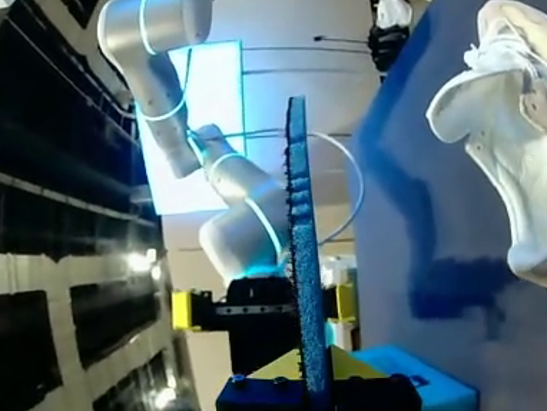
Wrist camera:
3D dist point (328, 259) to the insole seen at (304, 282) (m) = 1.9
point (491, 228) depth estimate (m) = 0.3
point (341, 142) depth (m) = 2.3
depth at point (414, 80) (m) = 0.5
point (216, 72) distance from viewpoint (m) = 1.6
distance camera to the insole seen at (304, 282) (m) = 0.1
